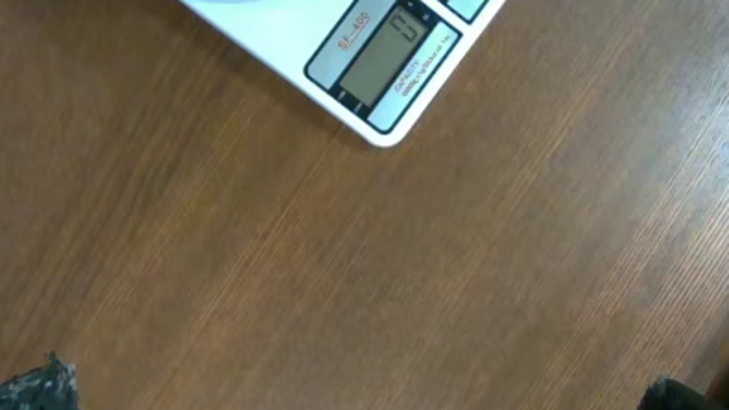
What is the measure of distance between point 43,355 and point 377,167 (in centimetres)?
21.0

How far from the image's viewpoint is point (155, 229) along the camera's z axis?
1.076 feet

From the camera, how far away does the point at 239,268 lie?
32.7cm

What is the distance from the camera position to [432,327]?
32.6cm

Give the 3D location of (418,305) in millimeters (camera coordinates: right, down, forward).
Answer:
(29, 54, 326)

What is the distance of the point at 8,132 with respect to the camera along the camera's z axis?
0.330 metres

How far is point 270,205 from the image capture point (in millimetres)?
327

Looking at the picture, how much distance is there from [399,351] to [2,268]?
222 mm

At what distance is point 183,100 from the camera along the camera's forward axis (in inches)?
12.94

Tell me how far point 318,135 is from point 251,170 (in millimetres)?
41

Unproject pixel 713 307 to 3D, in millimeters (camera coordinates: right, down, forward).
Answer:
(190, 56, 325)

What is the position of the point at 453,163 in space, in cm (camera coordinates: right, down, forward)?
(4.8, -2.3, 32.7)

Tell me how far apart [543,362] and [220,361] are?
0.175 meters

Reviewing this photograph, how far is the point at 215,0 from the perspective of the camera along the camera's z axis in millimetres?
305

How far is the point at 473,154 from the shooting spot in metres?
0.327

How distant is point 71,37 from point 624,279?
0.333m

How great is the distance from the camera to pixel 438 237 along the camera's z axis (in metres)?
0.326

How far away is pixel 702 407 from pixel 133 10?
332 millimetres
